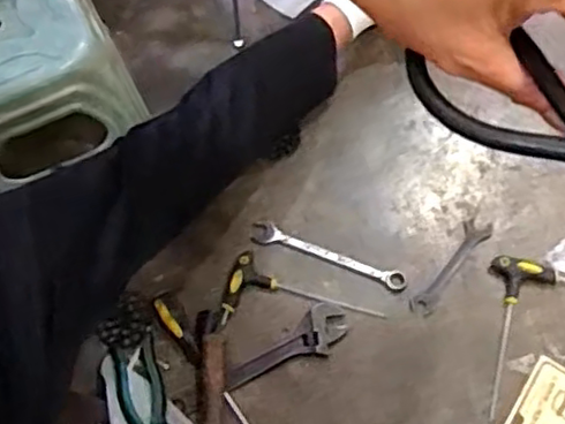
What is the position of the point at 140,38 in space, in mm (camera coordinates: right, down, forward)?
(-222, -270, 1121)

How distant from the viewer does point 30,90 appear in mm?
854

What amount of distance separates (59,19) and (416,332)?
0.596 m

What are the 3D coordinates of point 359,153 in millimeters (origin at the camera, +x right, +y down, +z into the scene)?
(109, -83, 1045)

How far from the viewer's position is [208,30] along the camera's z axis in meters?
1.142

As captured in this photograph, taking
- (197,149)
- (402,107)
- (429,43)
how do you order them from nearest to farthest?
(429,43), (197,149), (402,107)

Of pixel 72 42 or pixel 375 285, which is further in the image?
pixel 375 285

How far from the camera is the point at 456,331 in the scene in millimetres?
950

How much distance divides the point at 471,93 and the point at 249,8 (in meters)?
0.377

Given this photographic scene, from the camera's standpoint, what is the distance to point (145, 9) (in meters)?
1.177

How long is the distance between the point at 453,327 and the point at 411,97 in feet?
1.083

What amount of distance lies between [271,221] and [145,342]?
232mm

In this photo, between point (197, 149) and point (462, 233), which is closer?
point (197, 149)

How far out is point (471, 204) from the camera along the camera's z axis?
40.22 inches

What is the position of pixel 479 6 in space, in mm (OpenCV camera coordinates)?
(77, -81, 289)

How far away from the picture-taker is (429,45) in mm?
315

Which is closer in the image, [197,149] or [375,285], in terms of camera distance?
[197,149]

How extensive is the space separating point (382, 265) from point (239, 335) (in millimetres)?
211

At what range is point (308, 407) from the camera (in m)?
0.919

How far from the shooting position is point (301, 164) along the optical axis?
104.4 centimetres

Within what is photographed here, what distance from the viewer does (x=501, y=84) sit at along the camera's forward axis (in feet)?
1.043

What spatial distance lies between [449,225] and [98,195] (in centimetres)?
49.6

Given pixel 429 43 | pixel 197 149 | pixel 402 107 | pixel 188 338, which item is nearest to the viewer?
pixel 429 43
